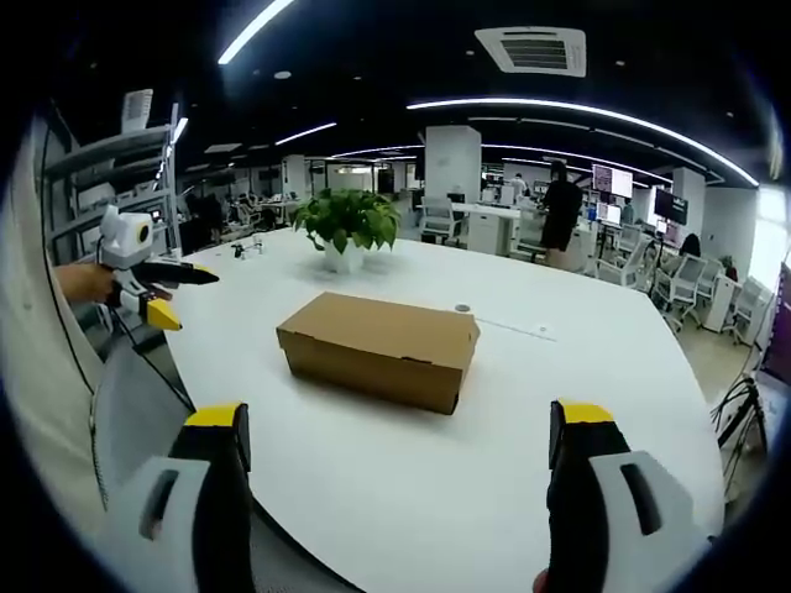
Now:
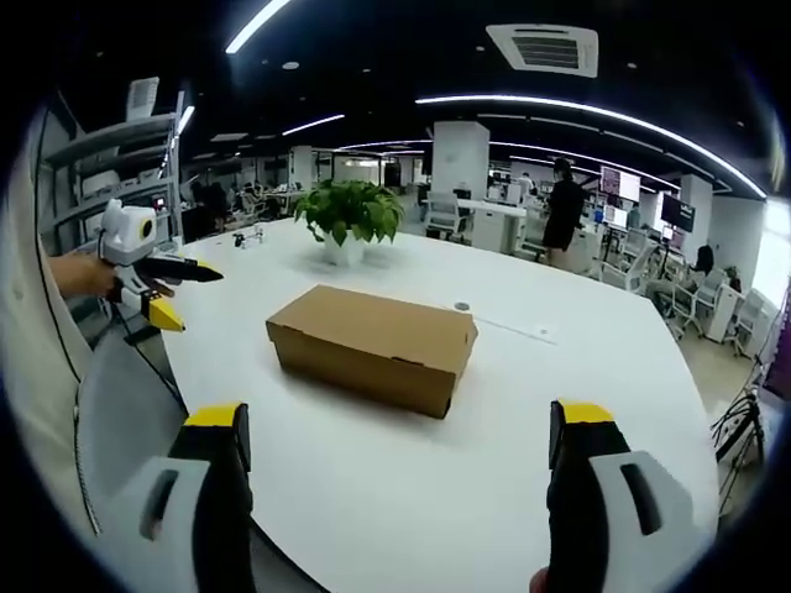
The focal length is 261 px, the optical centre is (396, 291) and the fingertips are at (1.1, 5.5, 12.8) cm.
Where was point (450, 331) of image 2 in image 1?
[453, 332]
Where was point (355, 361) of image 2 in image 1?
[364, 363]
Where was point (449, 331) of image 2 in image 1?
[452, 332]
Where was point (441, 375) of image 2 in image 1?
[449, 372]
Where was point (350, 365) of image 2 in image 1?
[359, 366]
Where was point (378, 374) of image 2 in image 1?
[387, 375]
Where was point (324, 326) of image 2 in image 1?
[332, 331]
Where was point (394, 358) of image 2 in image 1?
[404, 358]
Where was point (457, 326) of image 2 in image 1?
[460, 327]
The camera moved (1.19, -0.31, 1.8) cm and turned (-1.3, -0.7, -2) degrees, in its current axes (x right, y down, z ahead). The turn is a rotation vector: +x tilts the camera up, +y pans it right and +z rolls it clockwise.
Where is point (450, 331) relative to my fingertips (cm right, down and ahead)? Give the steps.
Same point in image 1: (453, 332)
Lens distortion: small
Without the rotation = (453, 332) rotated by (1.3, 0.7, 2) degrees = (455, 328)
Shift in x = 455 - 450 = 5 px, too small to triangulate
Depth ~ 36.7 cm
Right of the camera ~ 7.8 cm
Down from the camera ~ 5.7 cm
From the fingertips = (right, down, depth) - fingertips = (7.8, 5.7, 36.7) - (1.1, 5.5, 12.8) = (6.7, 0.2, 23.9) cm
Would closing now pinch that exact spot? no
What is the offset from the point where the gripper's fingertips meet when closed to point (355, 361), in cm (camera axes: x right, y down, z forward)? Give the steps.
Same point in image 1: (364, 363)
Lens distortion: too large to triangulate
Depth ~ 33.6 cm
Right of the camera ~ -5.4 cm
Down from the camera ~ 9.3 cm
From the fingertips = (right, down, depth) - fingertips = (-5.4, 9.3, 33.6) - (1.1, 5.5, 12.8) = (-6.5, 3.8, 20.8) cm
Would closing now pinch that exact spot? no
